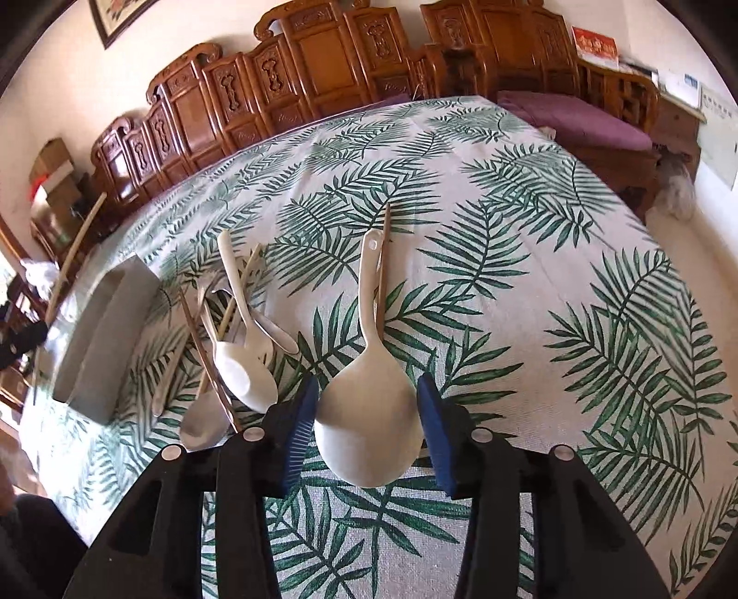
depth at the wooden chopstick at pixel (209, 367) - 7.3 inches
